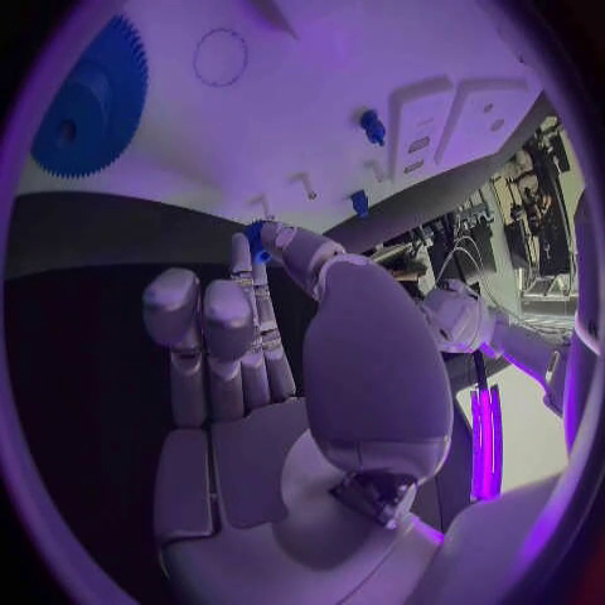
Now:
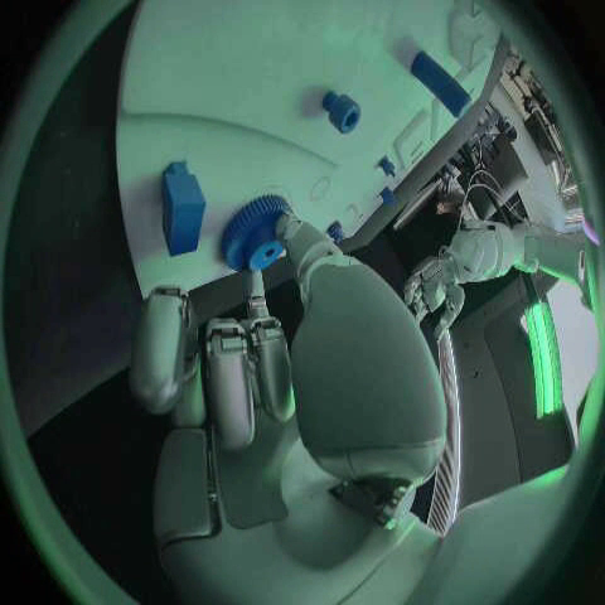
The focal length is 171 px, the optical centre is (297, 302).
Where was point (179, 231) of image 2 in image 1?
moved
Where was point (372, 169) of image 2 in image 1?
[348, 120]
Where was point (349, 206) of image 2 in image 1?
[299, 175]
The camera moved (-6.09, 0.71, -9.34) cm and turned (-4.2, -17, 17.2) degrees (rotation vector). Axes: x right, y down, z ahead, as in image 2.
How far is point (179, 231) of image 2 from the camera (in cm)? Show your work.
Match in image 1: it moved, so can't triangulate
Estimated depth ≈ 5.1 cm
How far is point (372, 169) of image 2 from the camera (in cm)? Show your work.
Match in image 1: (348, 120)
Lens distortion: too large to triangulate
Estimated depth ≈ 16.7 cm
